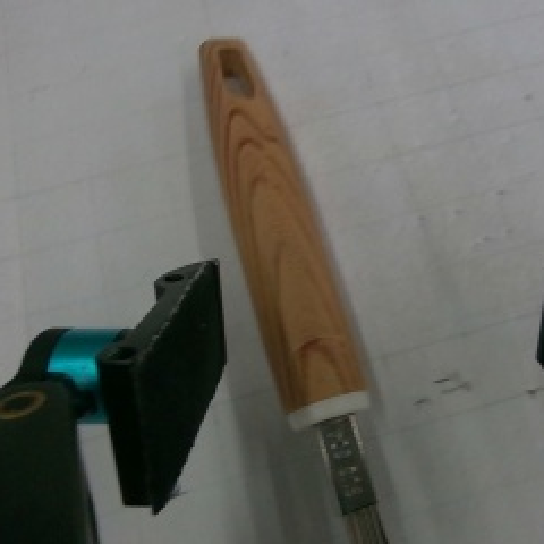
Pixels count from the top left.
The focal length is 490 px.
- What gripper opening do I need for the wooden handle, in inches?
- Measured across, the wooden handle comes to 0.8 inches.
